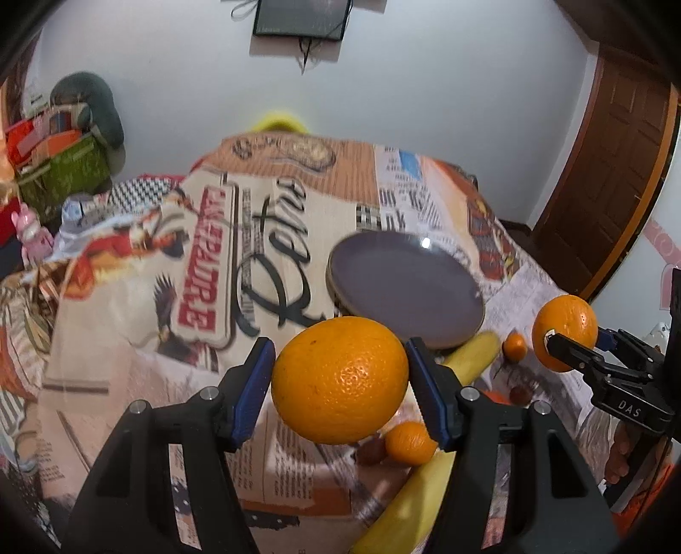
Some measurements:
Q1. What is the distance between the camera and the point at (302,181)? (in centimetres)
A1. 42.1 centimetres

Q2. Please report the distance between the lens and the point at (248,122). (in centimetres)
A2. 106.3 centimetres

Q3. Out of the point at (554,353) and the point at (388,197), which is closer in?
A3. the point at (554,353)

